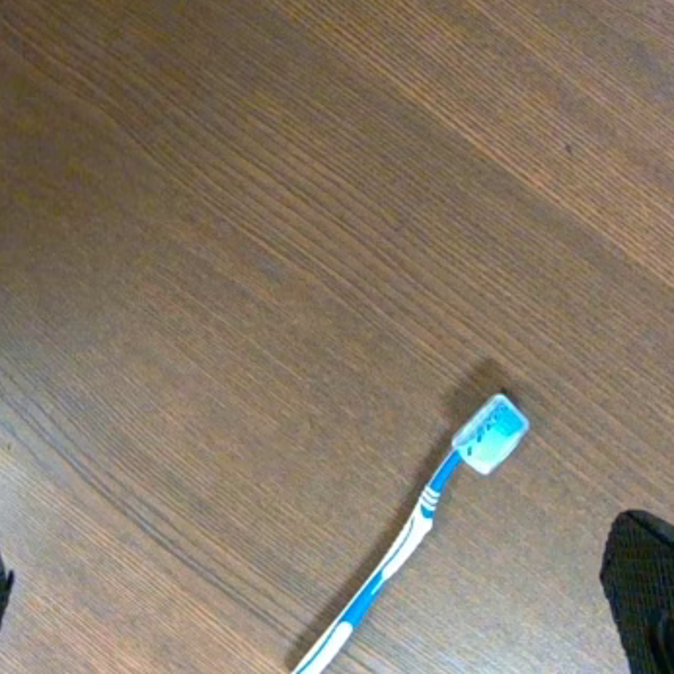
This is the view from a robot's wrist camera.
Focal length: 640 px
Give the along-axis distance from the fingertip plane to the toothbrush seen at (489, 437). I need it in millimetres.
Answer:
Around 189 millimetres
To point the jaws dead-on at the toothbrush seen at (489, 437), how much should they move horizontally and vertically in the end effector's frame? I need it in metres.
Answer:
Right 0.089 metres, down 0.118 metres
